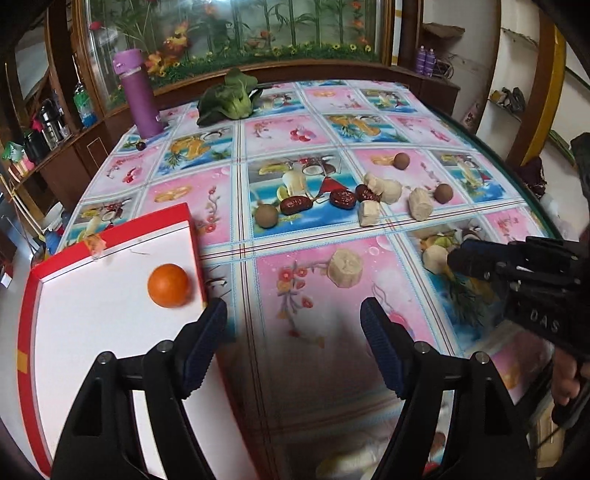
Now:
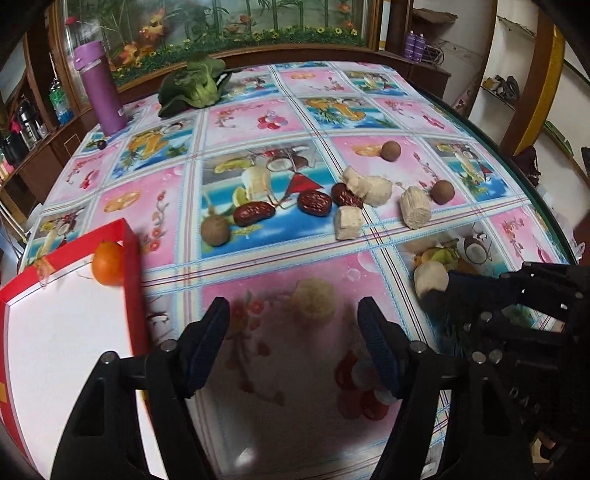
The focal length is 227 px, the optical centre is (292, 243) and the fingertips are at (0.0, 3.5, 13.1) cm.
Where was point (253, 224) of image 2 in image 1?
[295, 213]
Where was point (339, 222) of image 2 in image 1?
[363, 212]
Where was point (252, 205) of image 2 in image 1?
[295, 198]
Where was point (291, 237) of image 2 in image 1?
[325, 223]
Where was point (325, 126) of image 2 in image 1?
[347, 140]
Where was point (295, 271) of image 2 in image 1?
[330, 247]
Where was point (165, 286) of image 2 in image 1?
[222, 258]
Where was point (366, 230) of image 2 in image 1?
[382, 220]
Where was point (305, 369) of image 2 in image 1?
[340, 318]
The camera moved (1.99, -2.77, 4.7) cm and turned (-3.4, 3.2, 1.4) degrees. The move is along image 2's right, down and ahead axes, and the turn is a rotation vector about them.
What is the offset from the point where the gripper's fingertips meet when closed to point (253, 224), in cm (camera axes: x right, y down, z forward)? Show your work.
Same point in image 1: (295, 213)
Lens distortion: small
With the camera's turn undone = (295, 213) rotated by (3.4, -3.2, -1.4) degrees = (281, 199)
Disparity in x = 281 - 253 = 28 px
Pixels from centre = 281 - 292 = -11 px
Depth = (focal length × move right - pixels from centre × move ahead) / disparity = (227 × 1.99 - (-11) × 4.7) / 28 = (451.73 - (-51.7)) / 28 = 503.43 / 28 = 18.0 cm
Right of the camera = (x - centre x) × depth / focal length = (253 - 292) × 18.0 / 227 = -3.1 cm
Down from the camera = (y - centre y) × depth / focal length = (224 - 243) × 18.0 / 227 = -1.5 cm
Offset = (right, down, depth) - fingertips = (-3.1, -1.5, 18.0) - (0.0, 3.5, 13.1) = (-3.1, -5.0, 4.9) cm
Would the fingertips close on that exact spot? no
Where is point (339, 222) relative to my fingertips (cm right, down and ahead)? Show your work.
Same point in image 1: (363, 212)
Lens distortion: small
With the camera's turn undone = (363, 212) rotated by (3.4, -3.2, -1.4) degrees = (349, 197)
Disparity in y = 197 - 222 = -25 px
Pixels from centre = 197 - 243 = -46 px
Depth = (focal length × move down - pixels from centre × move ahead) / disparity = (227 × (-2.77) - (-46) × 4.7) / (-25) = (-628.79 - (-216.2)) / (-25) = -412.59 / (-25) = 16.5 cm
Right of the camera = (x - centre x) × depth / focal length = (339 - 292) × 16.5 / 227 = 3.4 cm
Down from the camera = (y - centre y) × depth / focal length = (222 - 243) × 16.5 / 227 = -1.5 cm
Offset = (right, down, depth) - fingertips = (3.4, -1.5, 16.5) - (0.0, 3.5, 13.1) = (3.4, -5.0, 3.4) cm
Would the fingertips close on that exact spot? no
